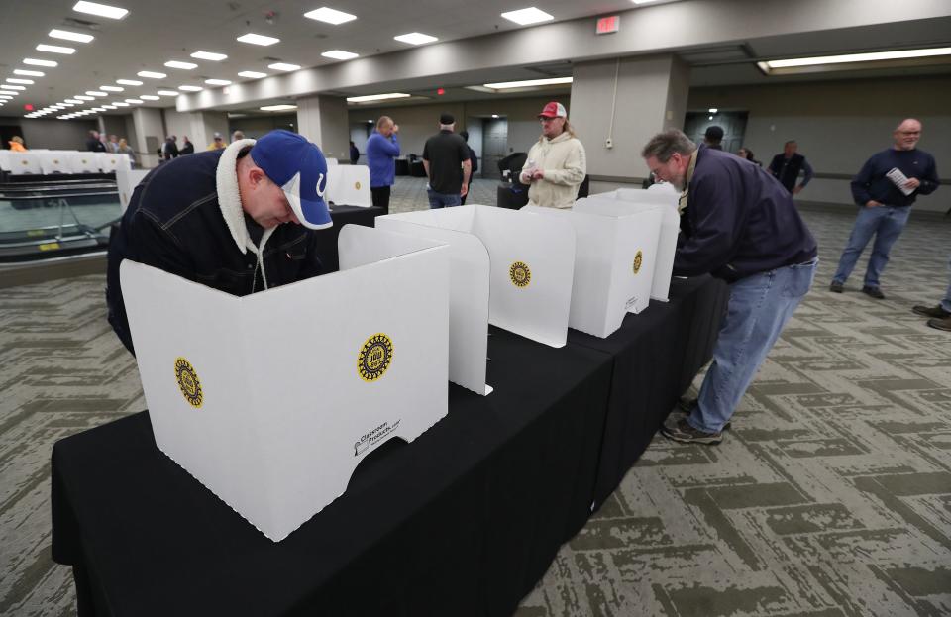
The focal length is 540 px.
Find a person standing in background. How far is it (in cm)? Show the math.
Pixel: (885, 203)
Edge pixels: (841, 292), (918, 122)
Size in pixels = sqrt((918 - 841)^2 + (292 - 122)^2) = 187 px
Real size ≈ 167.2 cm
Distance from the camera = focal length * real size / size in pixels = 540 * 167.2 / 187 = 482.8 cm
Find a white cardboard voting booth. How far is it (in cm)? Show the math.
Pixel: (293, 373)
Edge pixels: (154, 424), (448, 314)
Size in pixels = sqrt((448 - 154)^2 + (424 - 314)^2) = 314 px
Real size ≈ 63.6 cm
Distance from the camera = focal length * real size / size in pixels = 540 * 63.6 / 314 = 109.4 cm
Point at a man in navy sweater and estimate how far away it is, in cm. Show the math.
Pixel: (739, 257)
Edge pixels: (721, 438), (727, 153)
Size in pixels = sqrt((727 - 721)^2 + (438 - 153)^2) = 285 px
Real size ≈ 123.7 cm
Distance from the camera = focal length * real size / size in pixels = 540 * 123.7 / 285 = 234.4 cm
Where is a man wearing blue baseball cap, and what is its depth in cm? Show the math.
Pixel: (225, 220)
Edge pixels: (108, 267), (326, 178)
Size in pixels = sqrt((326 - 108)^2 + (267 - 178)^2) = 235 px
Real size ≈ 67.4 cm
Distance from the camera = focal length * real size / size in pixels = 540 * 67.4 / 235 = 154.9 cm
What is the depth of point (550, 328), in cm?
188.9
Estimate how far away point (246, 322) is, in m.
0.928
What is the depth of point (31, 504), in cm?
218.9
